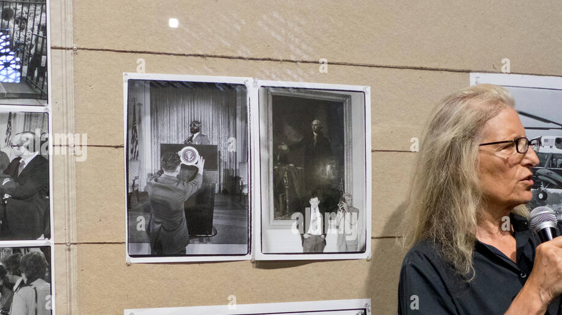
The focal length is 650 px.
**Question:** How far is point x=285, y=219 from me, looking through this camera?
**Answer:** 48.3 inches

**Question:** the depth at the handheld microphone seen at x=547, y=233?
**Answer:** 41.1 inches

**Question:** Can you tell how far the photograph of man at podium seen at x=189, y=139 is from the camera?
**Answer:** 46.4 inches

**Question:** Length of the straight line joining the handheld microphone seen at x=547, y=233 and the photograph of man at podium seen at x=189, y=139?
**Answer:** 25.3 inches

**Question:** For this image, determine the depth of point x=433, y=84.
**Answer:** 51.1 inches

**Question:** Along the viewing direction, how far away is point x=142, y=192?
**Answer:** 45.8 inches

